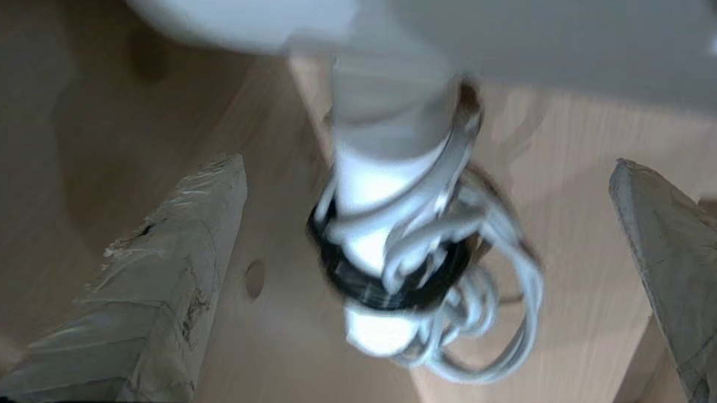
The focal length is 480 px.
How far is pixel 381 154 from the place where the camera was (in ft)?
0.413

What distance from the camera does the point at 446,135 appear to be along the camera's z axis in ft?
0.420

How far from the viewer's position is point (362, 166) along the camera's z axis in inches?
5.12

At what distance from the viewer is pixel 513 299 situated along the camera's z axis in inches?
9.62

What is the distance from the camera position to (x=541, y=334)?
273 millimetres

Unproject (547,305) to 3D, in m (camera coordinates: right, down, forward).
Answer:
(0.100, 0.055, 0.247)

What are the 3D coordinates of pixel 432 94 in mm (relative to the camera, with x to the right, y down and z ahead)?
(18, -26, 116)

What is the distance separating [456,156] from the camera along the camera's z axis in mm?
133

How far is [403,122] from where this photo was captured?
12.0cm

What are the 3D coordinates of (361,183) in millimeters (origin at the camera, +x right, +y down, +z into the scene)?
(1, -5, 135)

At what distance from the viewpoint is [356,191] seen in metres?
0.138

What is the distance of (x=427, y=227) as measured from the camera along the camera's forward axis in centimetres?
14.1
